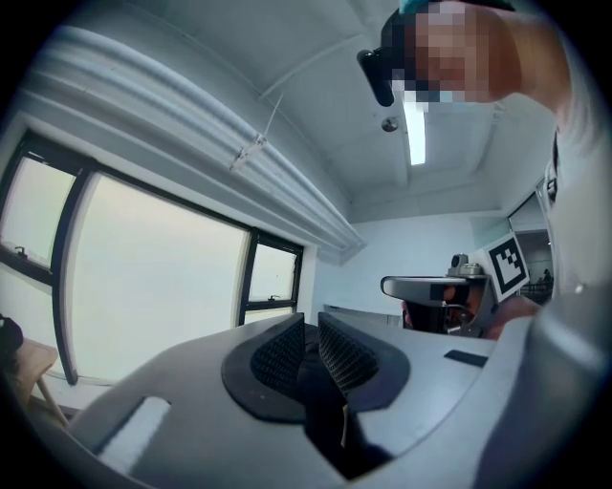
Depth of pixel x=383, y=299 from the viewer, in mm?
Roughly 2243 mm.
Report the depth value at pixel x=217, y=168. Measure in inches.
Roughly 39.0 in.
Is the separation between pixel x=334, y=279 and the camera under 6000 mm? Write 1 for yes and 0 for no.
1
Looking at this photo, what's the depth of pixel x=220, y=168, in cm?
Roughly 100.1 cm.
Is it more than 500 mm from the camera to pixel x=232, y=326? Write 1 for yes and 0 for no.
1
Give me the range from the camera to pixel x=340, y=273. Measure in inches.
Roughly 110.3 in.
